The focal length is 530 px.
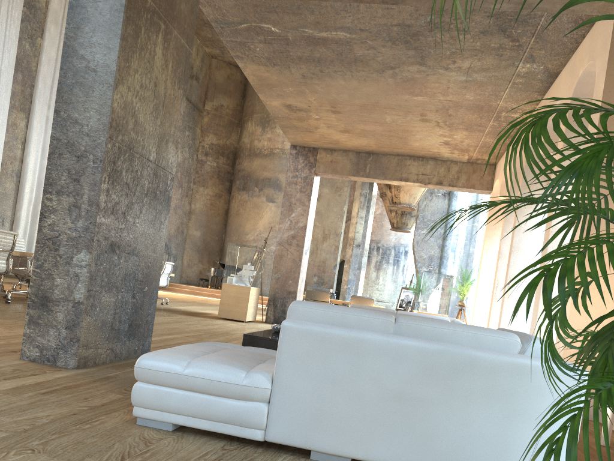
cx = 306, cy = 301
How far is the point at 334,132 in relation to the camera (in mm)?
9984

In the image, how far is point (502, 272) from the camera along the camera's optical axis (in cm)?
874

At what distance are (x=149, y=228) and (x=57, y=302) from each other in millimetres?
1038

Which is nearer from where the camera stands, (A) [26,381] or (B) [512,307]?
(A) [26,381]

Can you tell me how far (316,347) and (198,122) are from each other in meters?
25.3

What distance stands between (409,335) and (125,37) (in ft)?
9.58

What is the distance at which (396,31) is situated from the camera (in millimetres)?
5994

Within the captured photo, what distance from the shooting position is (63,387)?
10.2 feet

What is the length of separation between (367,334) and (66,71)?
2944mm

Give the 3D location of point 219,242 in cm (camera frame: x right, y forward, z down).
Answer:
(-453, 2715, -304)

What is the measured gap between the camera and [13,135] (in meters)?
14.2

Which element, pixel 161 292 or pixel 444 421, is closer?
pixel 444 421

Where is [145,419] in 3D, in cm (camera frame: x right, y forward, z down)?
(-79, 258, 57)

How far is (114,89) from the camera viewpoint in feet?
12.0

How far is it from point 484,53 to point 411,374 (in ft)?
17.4

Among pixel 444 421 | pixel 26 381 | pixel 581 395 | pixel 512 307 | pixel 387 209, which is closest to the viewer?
pixel 581 395

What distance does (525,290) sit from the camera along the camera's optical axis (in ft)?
4.05

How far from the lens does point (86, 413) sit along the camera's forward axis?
8.69ft

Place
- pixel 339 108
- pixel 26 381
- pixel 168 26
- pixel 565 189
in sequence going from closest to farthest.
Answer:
pixel 565 189 < pixel 26 381 < pixel 168 26 < pixel 339 108

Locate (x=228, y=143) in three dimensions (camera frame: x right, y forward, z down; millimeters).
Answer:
(-4011, 26809, -8064)

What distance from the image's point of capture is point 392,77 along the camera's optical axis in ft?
23.7

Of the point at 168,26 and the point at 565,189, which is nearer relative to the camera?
the point at 565,189

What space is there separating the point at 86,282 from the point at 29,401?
116 cm
